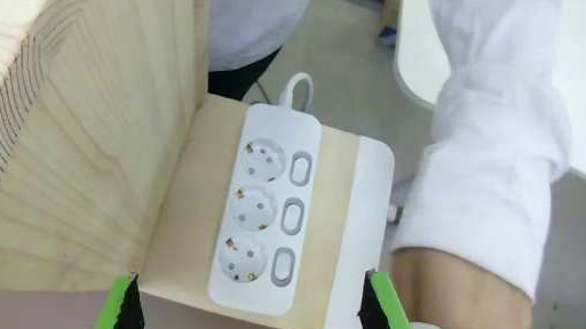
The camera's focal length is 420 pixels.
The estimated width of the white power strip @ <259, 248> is 6.7 cm.
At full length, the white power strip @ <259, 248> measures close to 17.4 cm.
